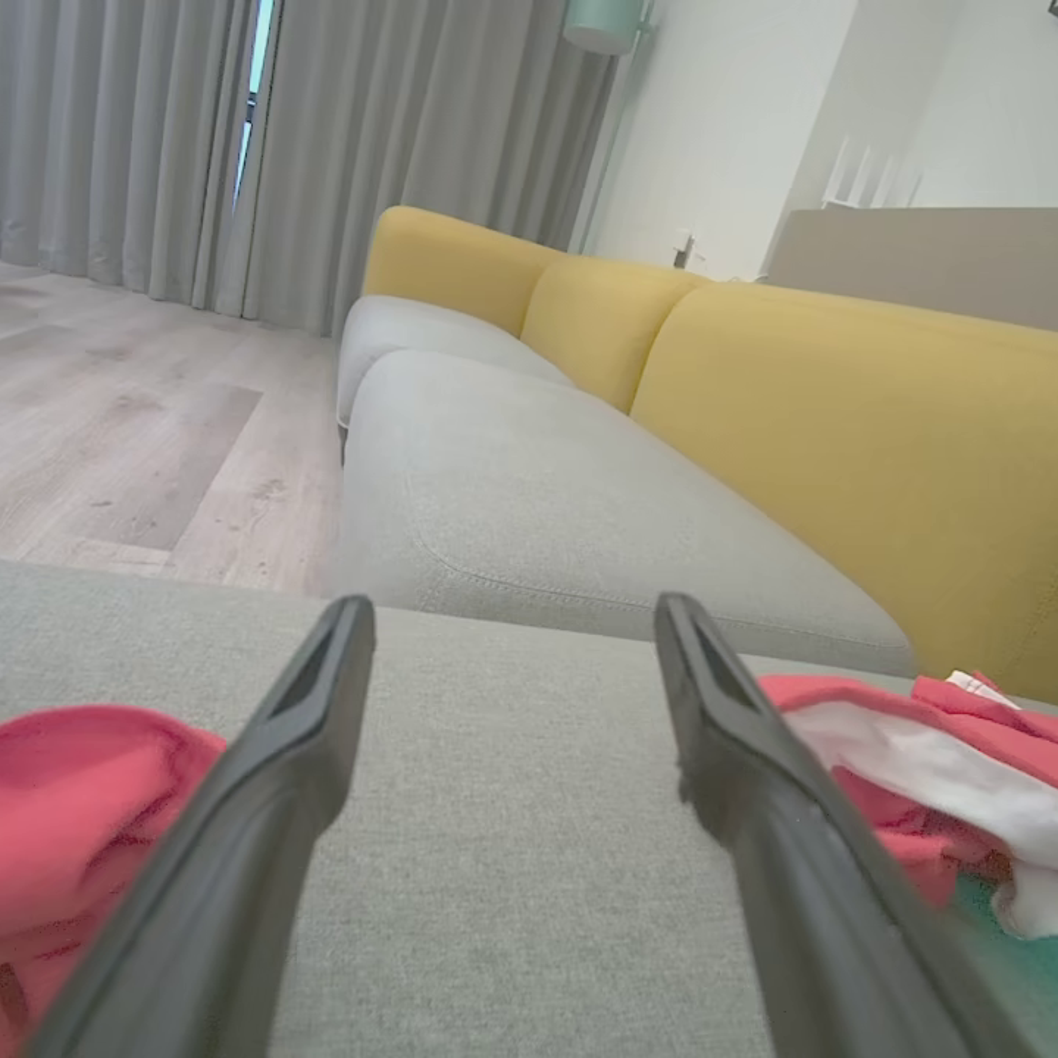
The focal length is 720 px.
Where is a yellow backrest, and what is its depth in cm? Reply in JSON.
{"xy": [1046, 482], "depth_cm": 69.5}
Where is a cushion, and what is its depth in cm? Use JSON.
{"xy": [531, 516], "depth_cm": 68.3}
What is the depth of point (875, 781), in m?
0.26
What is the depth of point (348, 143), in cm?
309.7
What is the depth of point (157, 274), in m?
3.12
